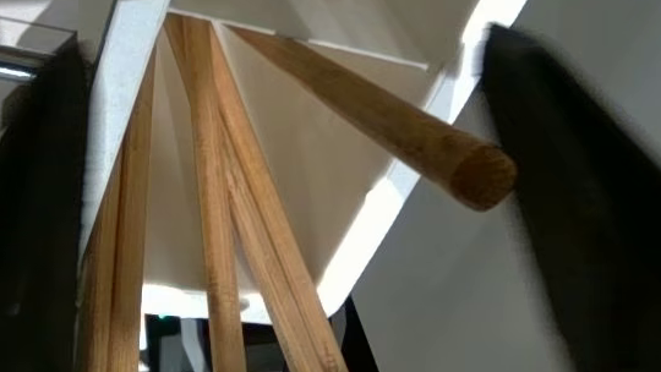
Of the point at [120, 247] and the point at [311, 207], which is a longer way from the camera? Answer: The point at [311, 207]
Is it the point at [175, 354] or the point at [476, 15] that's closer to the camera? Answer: The point at [476, 15]
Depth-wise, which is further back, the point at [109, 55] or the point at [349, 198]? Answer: The point at [349, 198]
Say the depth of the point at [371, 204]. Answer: 18.6 cm
